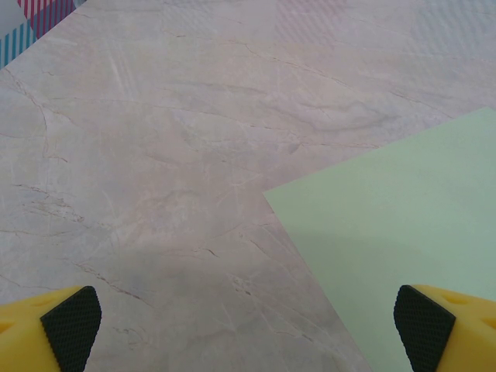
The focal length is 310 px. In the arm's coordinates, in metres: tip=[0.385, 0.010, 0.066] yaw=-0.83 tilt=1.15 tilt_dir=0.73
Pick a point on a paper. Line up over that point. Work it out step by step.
Paper: at (401, 213)
Spot straight below the gripper: (243, 342)
Gap right in the image ≈ 0.091 m
Gap up in the image ≈ 0.065 m
Image right, in the arm's axes = (cos(yaw), sin(yaw)) = (cos(-0.83), sin(-0.83)) = (0.675, -0.738)
Image up, in the arm's axes = (-sin(yaw), cos(yaw)) = (0.738, 0.675)
Move = gap right * image right + gap up * image up = 0.091 * (0.675, -0.738) + 0.065 * (0.738, 0.675) = (0.109, -0.023) m
New position = tip + move = (0.385, 0.010) + (0.109, -0.023) = (0.494, -0.013) m
Distance to move = sqrt(0.109^2 + (-0.023)^2) = 0.111 m
Lined up before the move (within 0.02 m)? 0.111 >= 0.02, so no
